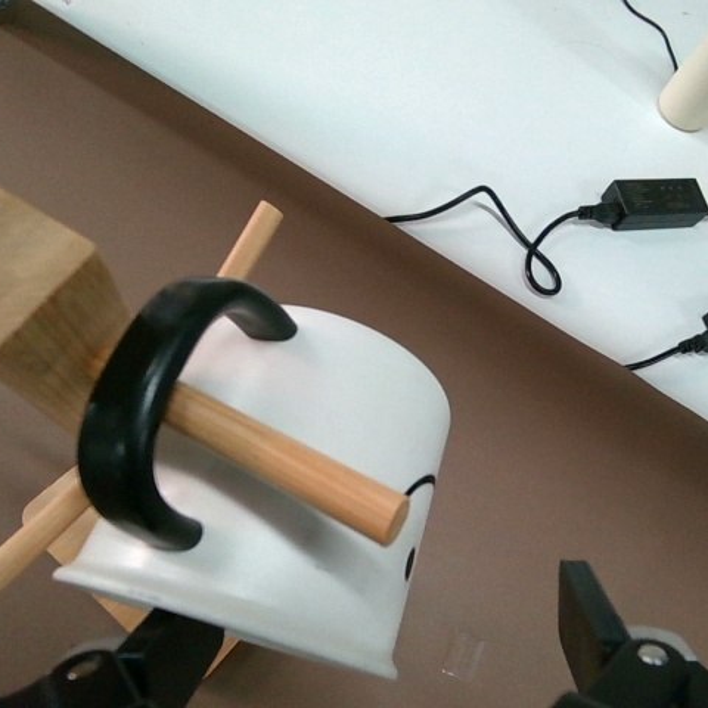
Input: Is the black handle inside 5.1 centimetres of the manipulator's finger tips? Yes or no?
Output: No.
